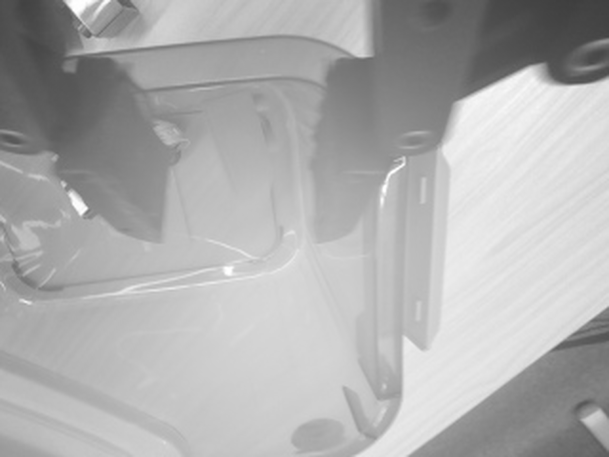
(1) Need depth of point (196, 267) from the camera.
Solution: The camera is 26.7 cm from point (196, 267).
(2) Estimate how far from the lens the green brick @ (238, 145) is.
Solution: Around 23.2 cm.
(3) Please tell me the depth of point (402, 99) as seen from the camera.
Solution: It's 6.3 cm away.
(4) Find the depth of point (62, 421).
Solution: I'd say 30.3 cm.
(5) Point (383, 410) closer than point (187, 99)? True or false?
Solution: True
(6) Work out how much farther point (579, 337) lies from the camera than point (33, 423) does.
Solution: The gap is 97.5 cm.
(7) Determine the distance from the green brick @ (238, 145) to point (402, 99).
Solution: roughly 17.9 cm
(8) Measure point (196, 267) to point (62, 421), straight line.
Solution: The distance is about 17.3 cm.
